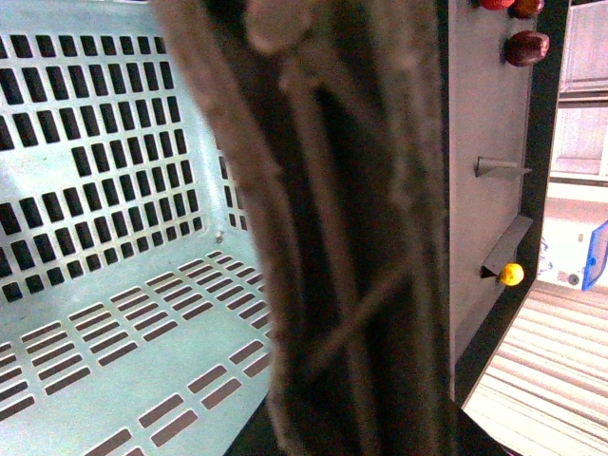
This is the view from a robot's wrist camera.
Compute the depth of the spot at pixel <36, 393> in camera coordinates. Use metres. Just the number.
0.22
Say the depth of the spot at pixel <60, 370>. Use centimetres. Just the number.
24
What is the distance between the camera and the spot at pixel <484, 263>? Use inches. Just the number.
43
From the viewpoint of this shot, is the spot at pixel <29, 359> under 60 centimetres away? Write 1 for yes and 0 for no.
1
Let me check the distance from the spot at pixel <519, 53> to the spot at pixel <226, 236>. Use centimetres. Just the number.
89
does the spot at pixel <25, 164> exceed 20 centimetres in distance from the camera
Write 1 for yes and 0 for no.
1
